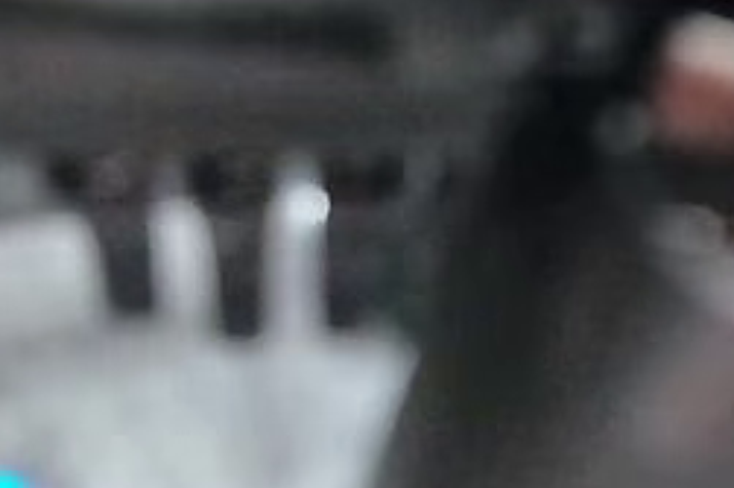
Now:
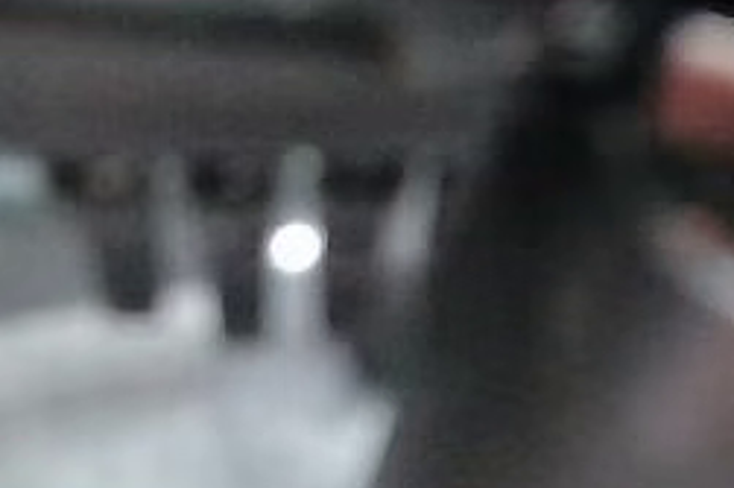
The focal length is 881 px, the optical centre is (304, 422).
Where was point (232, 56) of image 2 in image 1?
on the gripper
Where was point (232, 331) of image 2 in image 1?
on the gripper
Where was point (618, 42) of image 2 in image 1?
on the gripper
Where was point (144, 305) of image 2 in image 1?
on the gripper
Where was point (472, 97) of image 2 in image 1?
on the gripper
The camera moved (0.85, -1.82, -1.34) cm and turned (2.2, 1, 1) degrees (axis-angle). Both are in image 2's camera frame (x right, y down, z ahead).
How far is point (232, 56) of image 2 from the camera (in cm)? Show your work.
Same point in image 1: it moves with the camera, so can't triangulate
Depth ~ 6.5 cm
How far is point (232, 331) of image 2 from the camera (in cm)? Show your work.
Same point in image 1: it moves with the camera, so can't triangulate
Depth ~ 13.3 cm
